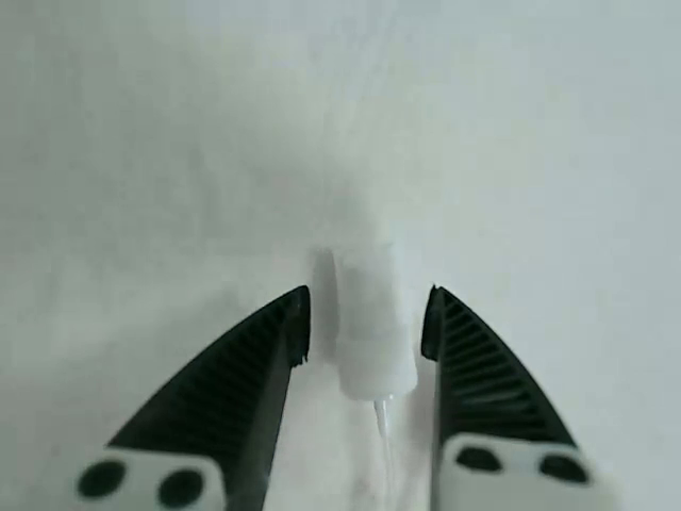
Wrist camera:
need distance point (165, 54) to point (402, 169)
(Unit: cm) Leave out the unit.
8.5
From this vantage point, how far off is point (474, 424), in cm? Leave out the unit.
8.8
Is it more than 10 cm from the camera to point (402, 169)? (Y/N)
Y
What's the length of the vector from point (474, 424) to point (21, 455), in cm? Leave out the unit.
13.9
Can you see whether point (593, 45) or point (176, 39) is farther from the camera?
point (593, 45)
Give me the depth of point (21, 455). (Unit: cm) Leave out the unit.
14.8
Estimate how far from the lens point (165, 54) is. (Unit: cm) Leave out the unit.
14.9
